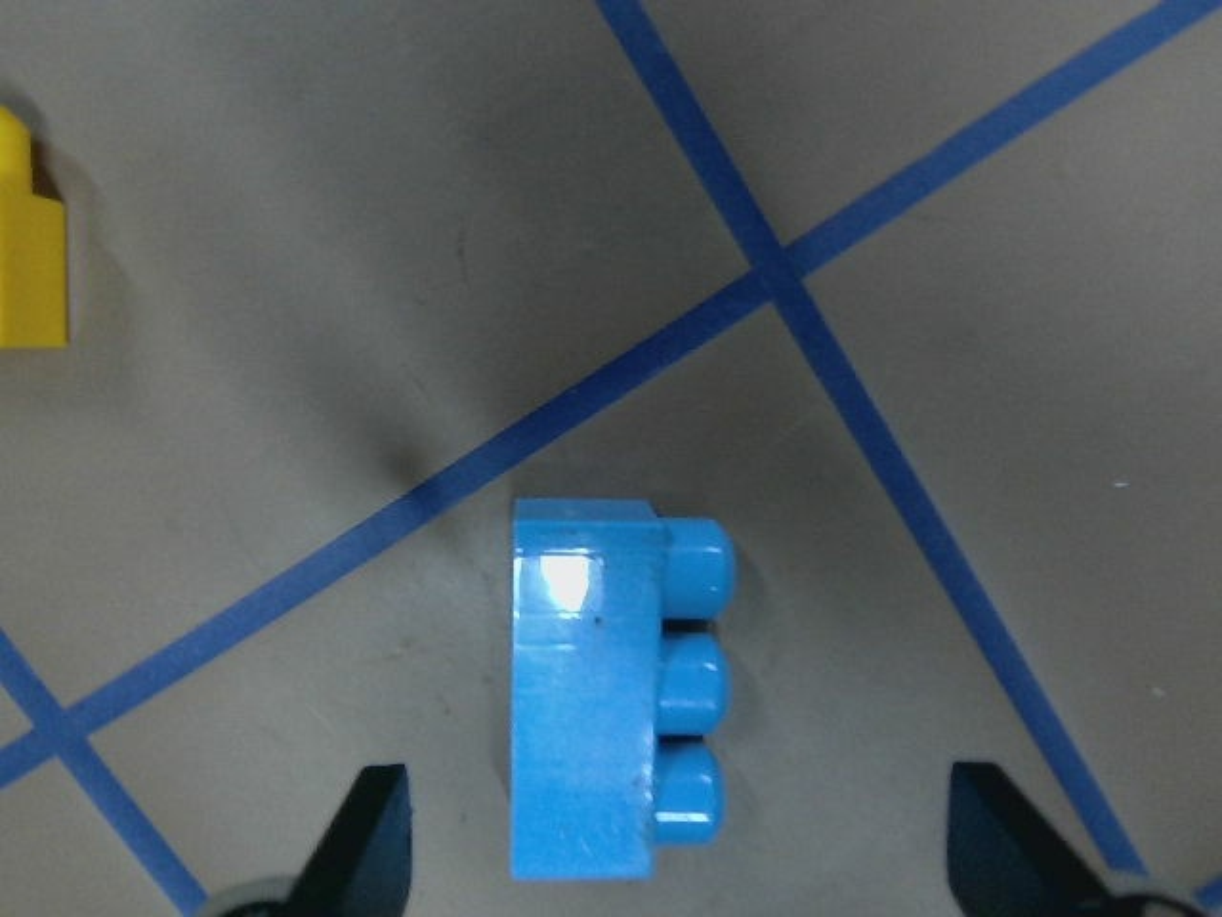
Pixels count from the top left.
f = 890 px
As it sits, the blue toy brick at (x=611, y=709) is 33mm tall.
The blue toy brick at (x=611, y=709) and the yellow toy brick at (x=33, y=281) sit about 177mm from each other.
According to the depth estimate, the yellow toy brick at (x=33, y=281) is 215mm from the camera.
